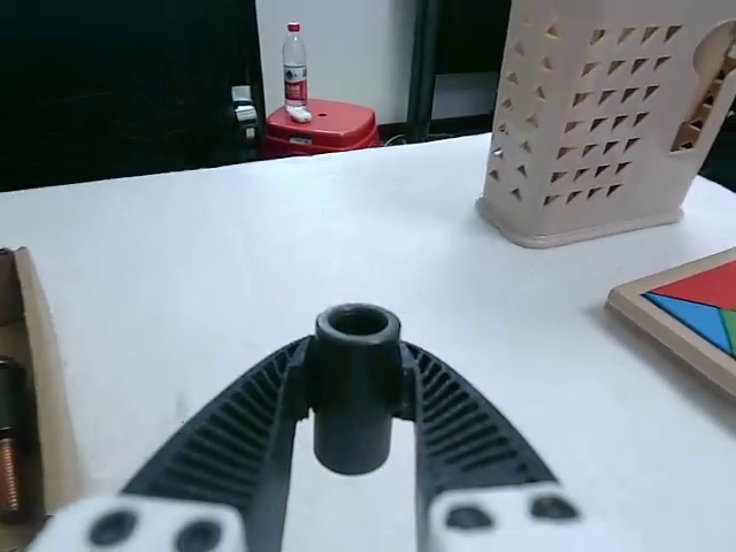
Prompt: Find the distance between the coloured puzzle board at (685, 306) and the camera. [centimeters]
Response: Roughly 26.4 cm.

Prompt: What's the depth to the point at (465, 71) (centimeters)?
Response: Roughly 172.5 cm.

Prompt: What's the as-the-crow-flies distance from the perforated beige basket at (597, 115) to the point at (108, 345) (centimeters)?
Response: Roughly 27.7 cm.

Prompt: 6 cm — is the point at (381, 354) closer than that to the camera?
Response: Nope.

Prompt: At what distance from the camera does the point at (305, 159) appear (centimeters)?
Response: Roughly 43.1 cm.

